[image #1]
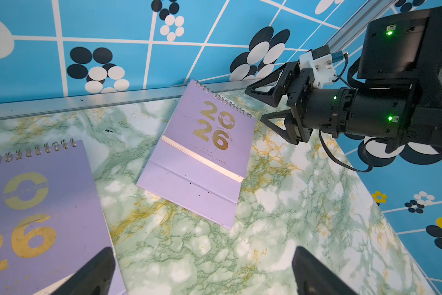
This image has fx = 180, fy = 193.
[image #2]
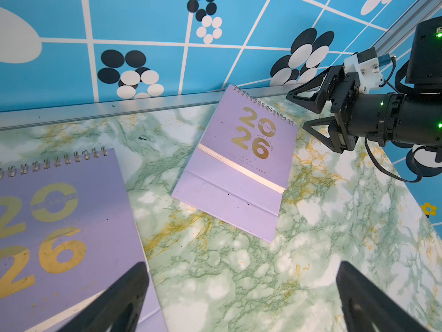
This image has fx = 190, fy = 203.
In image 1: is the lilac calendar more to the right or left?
Left.
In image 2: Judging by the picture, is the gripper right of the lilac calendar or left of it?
Right.
